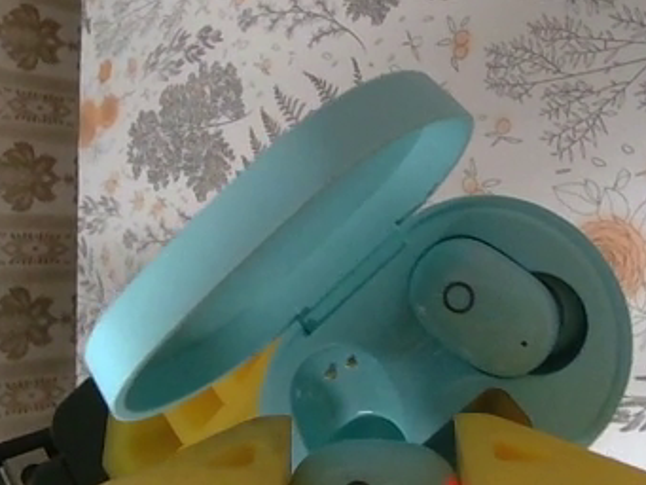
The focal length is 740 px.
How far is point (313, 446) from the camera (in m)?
0.107
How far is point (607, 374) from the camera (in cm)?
10.0
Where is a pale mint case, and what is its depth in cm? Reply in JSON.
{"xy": [347, 254], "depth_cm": 11.0}
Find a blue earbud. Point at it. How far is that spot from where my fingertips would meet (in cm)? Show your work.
Where the fingertips would meet: at (372, 451), depth ≈ 9.3 cm
Blue earbud: at (474, 298), depth ≈ 10.2 cm
Ahead = object depth − fingertip depth = 10.2 − 9.3 = 0.9 cm
Right of the fingertips ≈ 1.4 cm
Down from the fingertips ≈ -1.8 cm
Straight-line distance = √(ahead² + right² + down²) = √(0.9² + 1.4² + (-1.8)²) = 2.5 cm
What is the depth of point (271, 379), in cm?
11.3
